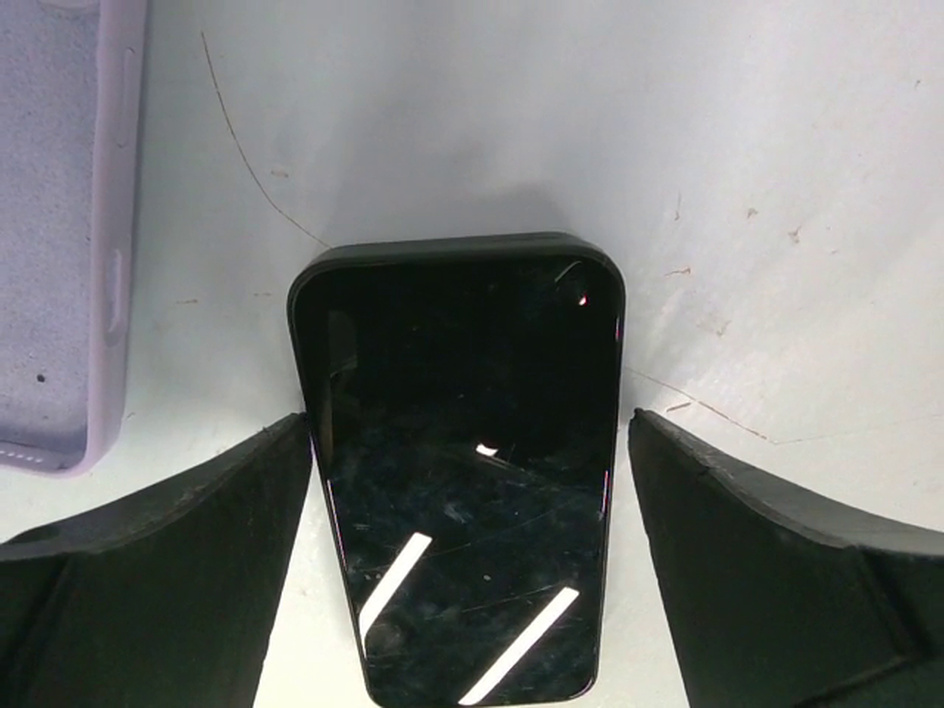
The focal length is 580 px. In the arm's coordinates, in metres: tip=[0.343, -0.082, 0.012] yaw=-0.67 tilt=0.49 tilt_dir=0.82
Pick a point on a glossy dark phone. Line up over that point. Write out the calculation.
Glossy dark phone: at (460, 360)
Spot straight below the gripper: (471, 416)
Gap right in the image ≈ -0.002 m
Gap up in the image ≈ 0.022 m
Image right, in the arm's axes = (cos(yaw), sin(yaw)) = (cos(-0.67), sin(-0.67)) = (0.784, -0.621)
Image up, in the arm's axes = (-sin(yaw), cos(yaw)) = (0.621, 0.784)
Move = gap right × image right + gap up × image up = -0.002 × (0.784, -0.621) + 0.022 × (0.621, 0.784) = (0.012, 0.018) m
Target = tip + move = (0.343, -0.082) + (0.012, 0.018) = (0.355, -0.064) m
Length of the move = √(0.012² + 0.018²) = 0.022 m
Lined up to begin with (within 0.02 m)? 0.022 ≥ 0.02, so no
